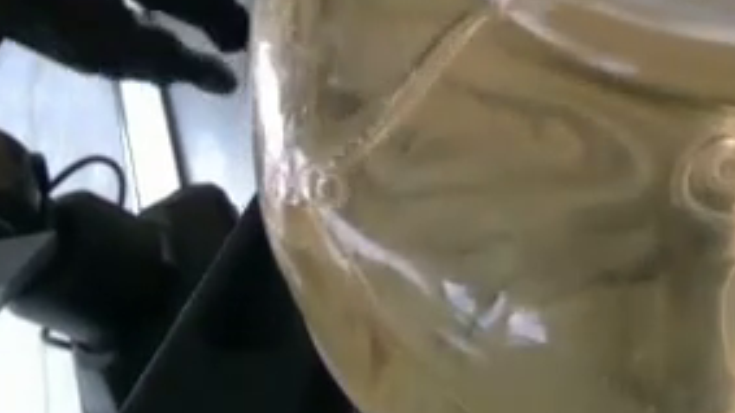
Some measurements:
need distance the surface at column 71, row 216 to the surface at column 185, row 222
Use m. 0.093
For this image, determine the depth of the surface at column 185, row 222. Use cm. 66.6
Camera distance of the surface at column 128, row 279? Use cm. 60.7
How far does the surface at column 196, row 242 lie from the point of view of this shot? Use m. 0.652
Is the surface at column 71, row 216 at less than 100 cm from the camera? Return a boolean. true
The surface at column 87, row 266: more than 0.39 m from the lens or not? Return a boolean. true
